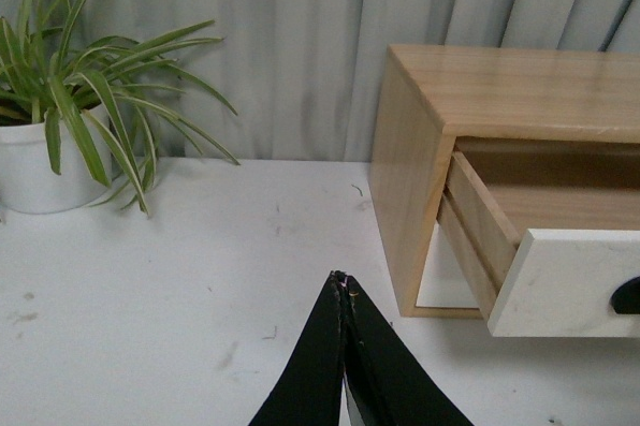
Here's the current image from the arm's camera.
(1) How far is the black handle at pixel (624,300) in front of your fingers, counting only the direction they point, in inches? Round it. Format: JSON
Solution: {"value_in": 4}
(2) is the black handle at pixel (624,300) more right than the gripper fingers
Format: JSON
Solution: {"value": true}
